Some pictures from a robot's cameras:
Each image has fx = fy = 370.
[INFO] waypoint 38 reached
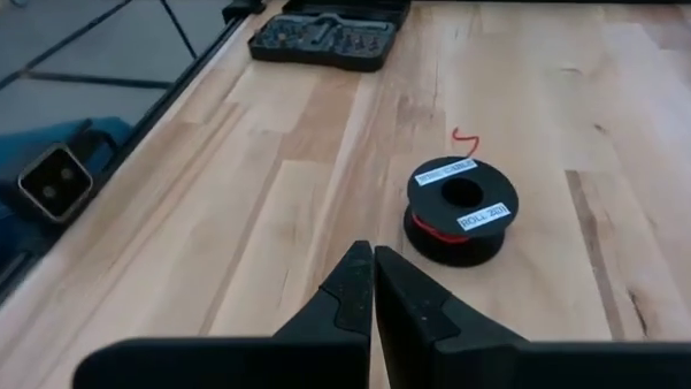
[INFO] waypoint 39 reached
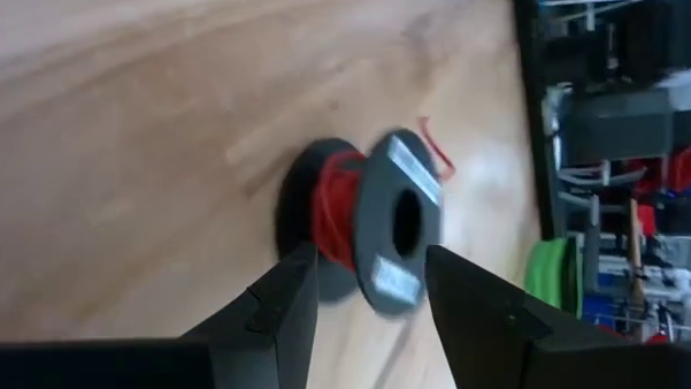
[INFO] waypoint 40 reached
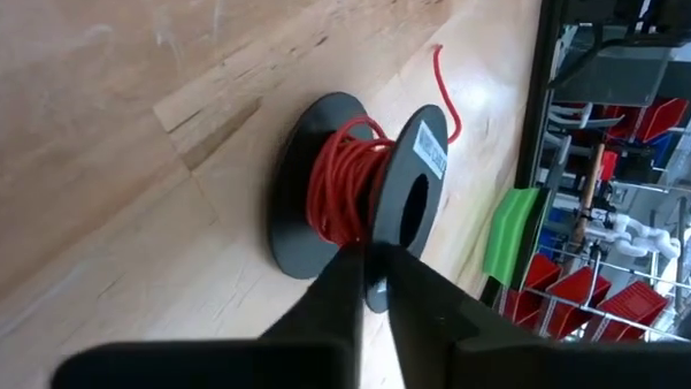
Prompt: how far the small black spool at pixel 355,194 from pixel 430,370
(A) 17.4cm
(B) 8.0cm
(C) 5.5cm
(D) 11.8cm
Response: (C) 5.5cm

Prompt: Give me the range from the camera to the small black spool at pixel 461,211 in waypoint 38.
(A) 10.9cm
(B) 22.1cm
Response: (B) 22.1cm

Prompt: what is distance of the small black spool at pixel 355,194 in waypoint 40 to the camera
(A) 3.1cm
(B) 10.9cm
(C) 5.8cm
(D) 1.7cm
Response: (B) 10.9cm

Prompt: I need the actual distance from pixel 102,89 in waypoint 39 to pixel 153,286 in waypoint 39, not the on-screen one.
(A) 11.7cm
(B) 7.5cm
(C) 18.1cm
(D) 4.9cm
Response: (D) 4.9cm

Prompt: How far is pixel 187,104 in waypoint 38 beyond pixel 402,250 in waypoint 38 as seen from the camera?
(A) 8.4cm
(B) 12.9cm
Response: (B) 12.9cm

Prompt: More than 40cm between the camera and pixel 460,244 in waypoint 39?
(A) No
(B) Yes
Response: (A) No

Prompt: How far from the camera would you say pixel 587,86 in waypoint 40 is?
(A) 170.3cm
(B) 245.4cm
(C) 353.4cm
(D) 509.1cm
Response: (B) 245.4cm

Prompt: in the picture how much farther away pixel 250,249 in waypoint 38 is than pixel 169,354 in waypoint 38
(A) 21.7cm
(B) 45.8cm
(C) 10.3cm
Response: (A) 21.7cm

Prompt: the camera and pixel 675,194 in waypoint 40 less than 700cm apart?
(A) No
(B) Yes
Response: (B) Yes

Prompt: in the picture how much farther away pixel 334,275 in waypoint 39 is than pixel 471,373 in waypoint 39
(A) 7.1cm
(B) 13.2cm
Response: (A) 7.1cm

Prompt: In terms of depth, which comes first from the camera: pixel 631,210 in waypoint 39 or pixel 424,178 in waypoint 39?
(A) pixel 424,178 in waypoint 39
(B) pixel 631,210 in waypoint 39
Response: (A) pixel 424,178 in waypoint 39

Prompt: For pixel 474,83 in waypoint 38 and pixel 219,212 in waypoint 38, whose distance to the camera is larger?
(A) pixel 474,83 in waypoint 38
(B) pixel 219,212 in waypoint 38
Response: (A) pixel 474,83 in waypoint 38

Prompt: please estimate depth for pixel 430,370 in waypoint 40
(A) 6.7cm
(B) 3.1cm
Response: (A) 6.7cm

